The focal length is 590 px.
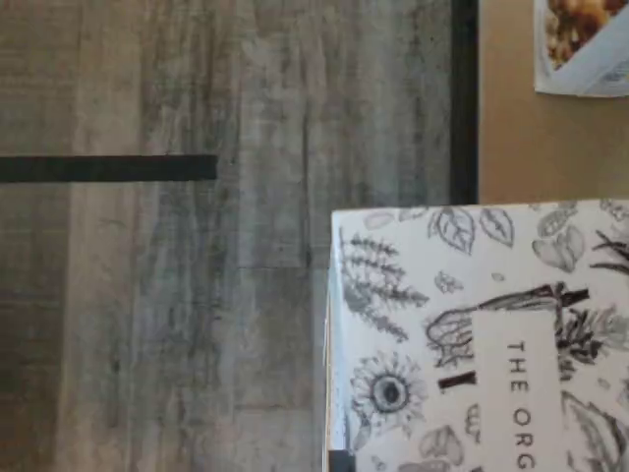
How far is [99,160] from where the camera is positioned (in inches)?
16.70

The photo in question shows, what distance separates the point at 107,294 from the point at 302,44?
22.6 cm

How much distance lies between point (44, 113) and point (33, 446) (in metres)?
0.231

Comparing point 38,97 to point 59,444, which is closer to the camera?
point 59,444

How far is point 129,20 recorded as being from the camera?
17.14 inches

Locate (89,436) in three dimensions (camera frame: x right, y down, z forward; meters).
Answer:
(-0.157, 0.128, 0.403)

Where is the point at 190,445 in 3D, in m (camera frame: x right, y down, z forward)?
(-0.090, 0.135, 0.403)

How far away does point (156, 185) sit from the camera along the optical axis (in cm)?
42.2

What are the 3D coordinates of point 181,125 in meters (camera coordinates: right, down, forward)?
(-0.102, -0.087, 0.427)

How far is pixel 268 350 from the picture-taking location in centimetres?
41.1

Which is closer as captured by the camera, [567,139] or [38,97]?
[567,139]

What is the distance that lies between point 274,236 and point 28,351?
185 mm

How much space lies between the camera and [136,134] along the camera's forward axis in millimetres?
426

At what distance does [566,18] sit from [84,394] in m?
0.375

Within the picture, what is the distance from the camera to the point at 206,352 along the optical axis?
410mm

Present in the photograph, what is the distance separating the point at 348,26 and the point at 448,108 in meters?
0.095

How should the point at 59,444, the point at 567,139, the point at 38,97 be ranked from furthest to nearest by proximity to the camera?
the point at 38,97 > the point at 59,444 > the point at 567,139

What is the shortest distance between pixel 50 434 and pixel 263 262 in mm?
184

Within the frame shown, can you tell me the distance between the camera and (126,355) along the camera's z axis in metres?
0.409

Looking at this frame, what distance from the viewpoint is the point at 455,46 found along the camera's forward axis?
435 mm

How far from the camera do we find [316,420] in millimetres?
407

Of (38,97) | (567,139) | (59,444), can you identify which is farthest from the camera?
(38,97)
